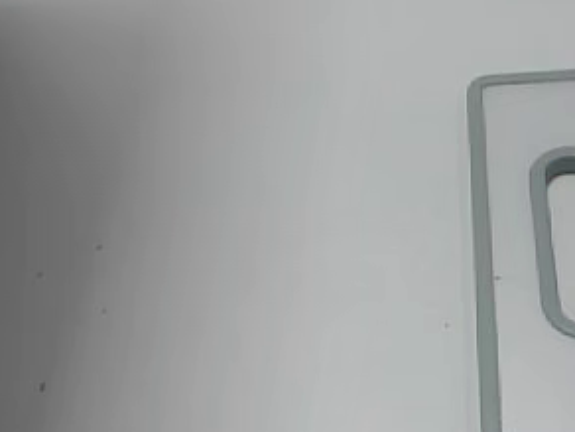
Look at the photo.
### Is the surface at (438, 231) less than 70 cm away from where the picture was taken?
Yes

### Can you measure the surface at (260, 338) to the surface at (424, 119)? Give it in cm.
15.0 cm

### Pick the nearer of the surface at (314, 367) and the surface at (38, 184).
Looks like the surface at (314, 367).

### how far is it the surface at (318, 431) to the surface at (438, 231)
Give it in cm.
Roughly 11.3 cm.

### Of the surface at (205, 83) and the surface at (260, 338), which sits deeper in the scene?
I'd go with the surface at (205, 83).

### is the surface at (424, 119) behind the surface at (318, 431) depth-wise
Yes

